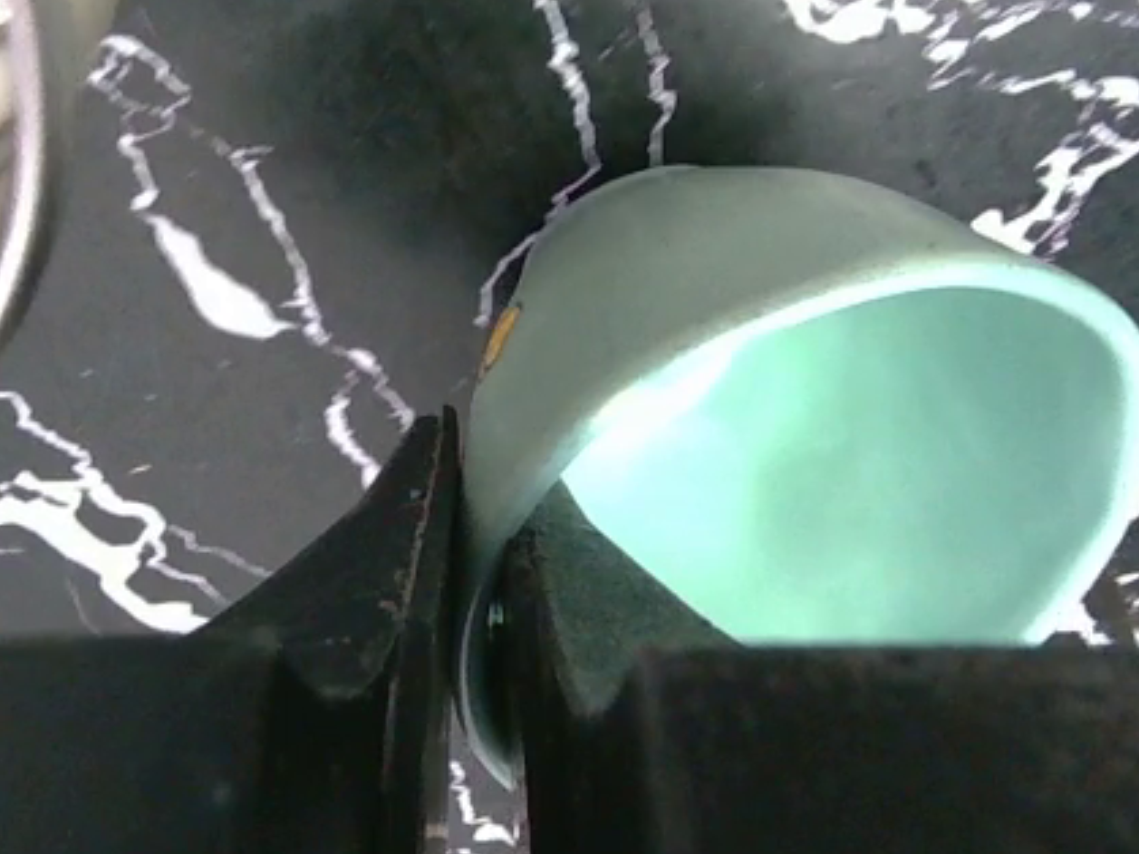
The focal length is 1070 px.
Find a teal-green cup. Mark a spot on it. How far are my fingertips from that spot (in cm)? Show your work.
Where the fingertips would meet: pixel (481, 450), depth ≈ 14.9 cm
Teal-green cup: pixel (860, 428), depth ≈ 16.3 cm
Ahead = object depth − fingertip depth = 16.3 − 14.9 = 1.4 cm
Right of the fingertips ≈ 5.8 cm
Down from the fingertips ≈ -0.2 cm
Total distance = √(ahead² + right² + down²) = √(1.4² + 5.8² + (-0.2)²) = 6.0 cm
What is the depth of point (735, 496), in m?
0.173
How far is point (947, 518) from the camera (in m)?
0.152
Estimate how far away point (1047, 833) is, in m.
0.030
